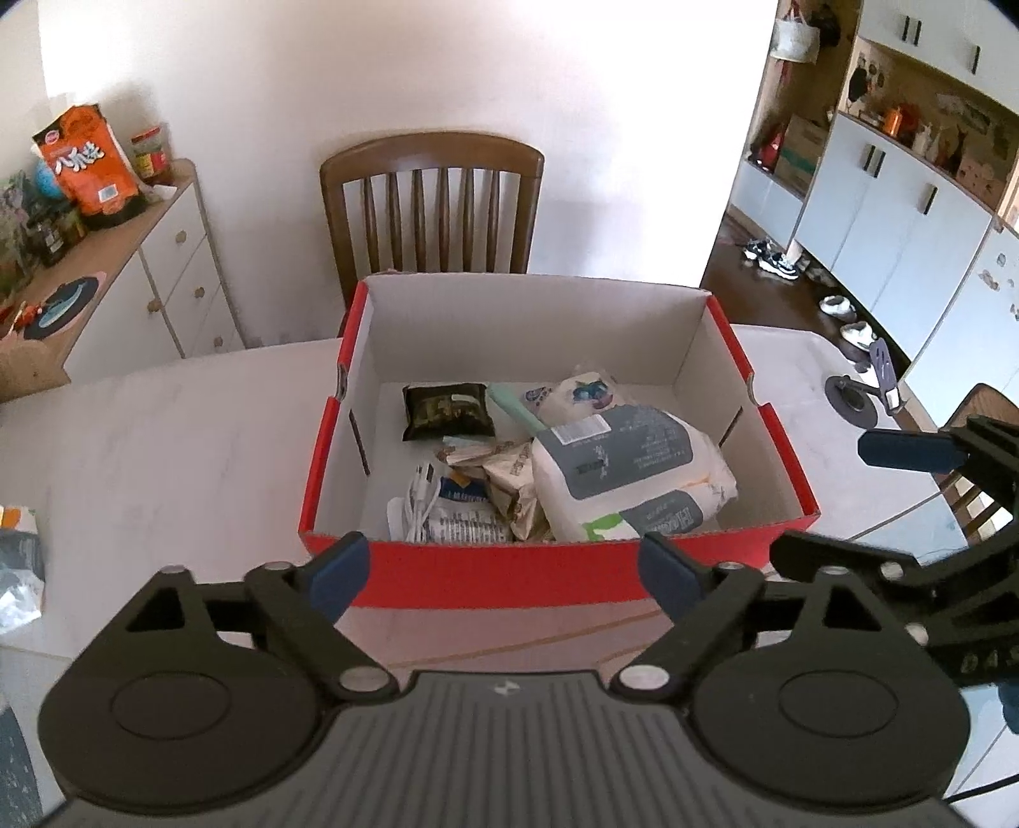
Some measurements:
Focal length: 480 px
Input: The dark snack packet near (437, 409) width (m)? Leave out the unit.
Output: 0.039
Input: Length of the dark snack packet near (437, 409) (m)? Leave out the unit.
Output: 0.060
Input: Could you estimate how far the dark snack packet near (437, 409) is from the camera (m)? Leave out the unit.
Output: 0.354
